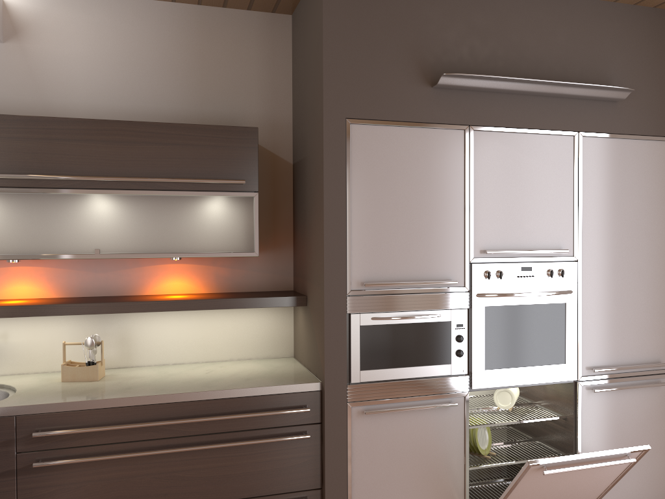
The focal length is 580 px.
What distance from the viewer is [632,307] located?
294cm

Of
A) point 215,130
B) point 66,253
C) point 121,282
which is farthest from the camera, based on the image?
point 121,282

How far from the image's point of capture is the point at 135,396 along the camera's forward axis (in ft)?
7.52

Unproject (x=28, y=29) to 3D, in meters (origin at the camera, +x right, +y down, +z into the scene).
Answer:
(-1.41, -1.02, 2.66)

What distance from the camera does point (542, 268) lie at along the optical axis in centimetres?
277

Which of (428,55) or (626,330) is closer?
(428,55)

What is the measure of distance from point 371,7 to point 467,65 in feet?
1.68

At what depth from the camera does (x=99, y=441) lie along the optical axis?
2.26 metres

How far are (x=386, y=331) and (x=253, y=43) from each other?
5.29ft

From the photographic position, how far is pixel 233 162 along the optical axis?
2629 millimetres

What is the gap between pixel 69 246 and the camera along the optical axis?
2.44 m

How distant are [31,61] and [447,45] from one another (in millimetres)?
1916

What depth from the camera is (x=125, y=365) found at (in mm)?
2808

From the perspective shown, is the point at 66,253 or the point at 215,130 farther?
the point at 215,130

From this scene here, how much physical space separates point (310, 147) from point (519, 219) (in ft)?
3.43

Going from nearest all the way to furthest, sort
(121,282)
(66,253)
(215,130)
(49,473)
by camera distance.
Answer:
1. (49,473)
2. (66,253)
3. (215,130)
4. (121,282)

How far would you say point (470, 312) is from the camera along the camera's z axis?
268 centimetres

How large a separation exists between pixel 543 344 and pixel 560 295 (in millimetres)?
251

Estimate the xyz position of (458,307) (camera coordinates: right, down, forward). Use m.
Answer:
(0.58, 0.27, 2.65)

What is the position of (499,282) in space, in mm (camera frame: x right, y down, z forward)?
(785, 157, 2702)

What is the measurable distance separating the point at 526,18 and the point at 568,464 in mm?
2003

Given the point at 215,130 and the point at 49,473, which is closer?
the point at 49,473

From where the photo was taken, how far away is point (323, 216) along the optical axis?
8.07 feet
